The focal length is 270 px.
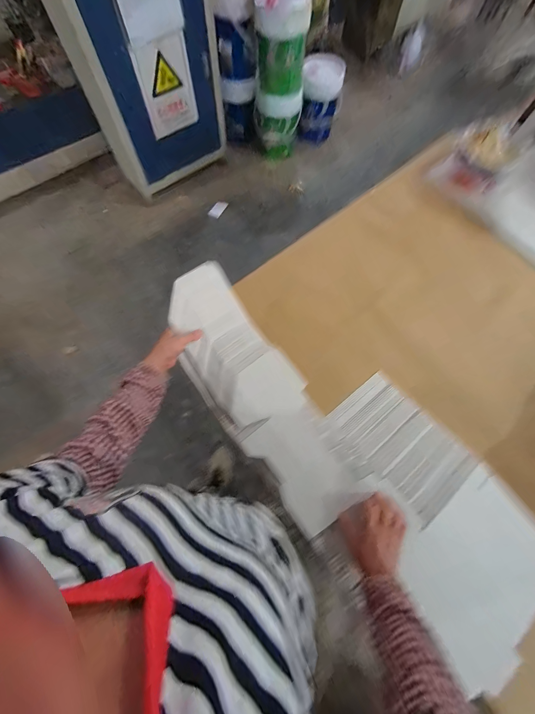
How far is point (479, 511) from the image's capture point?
695 mm

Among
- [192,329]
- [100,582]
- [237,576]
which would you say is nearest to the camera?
[100,582]

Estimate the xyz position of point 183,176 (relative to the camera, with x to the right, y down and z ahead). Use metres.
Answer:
(-0.617, -1.324, 2.007)

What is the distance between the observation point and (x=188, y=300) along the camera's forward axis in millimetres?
597

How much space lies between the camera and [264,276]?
0.78 m

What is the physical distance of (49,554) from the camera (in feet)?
0.64

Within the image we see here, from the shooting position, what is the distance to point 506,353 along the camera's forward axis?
2.367 ft

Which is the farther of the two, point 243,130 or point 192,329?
point 243,130

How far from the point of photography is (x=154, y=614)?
16.9 centimetres

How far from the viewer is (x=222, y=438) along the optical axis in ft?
4.38

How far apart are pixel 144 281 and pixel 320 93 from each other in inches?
70.89

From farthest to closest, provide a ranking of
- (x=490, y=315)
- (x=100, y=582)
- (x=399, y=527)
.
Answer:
(x=490, y=315) > (x=399, y=527) > (x=100, y=582)

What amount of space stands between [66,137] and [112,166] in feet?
1.00

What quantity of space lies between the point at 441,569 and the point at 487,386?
0.45 metres

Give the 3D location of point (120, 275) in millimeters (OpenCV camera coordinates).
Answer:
(-1001, -555, 1855)

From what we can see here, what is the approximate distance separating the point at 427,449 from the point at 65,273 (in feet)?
7.32

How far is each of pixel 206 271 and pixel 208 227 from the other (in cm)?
152.5

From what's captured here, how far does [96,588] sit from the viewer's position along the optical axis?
18.2 centimetres

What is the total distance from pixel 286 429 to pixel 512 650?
54.1cm

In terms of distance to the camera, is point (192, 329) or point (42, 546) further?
point (192, 329)

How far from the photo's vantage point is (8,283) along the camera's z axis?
177.6 centimetres

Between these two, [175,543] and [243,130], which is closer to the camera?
[175,543]

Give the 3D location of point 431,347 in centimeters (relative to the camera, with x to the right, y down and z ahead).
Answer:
(45.0, -2.6, 74.9)
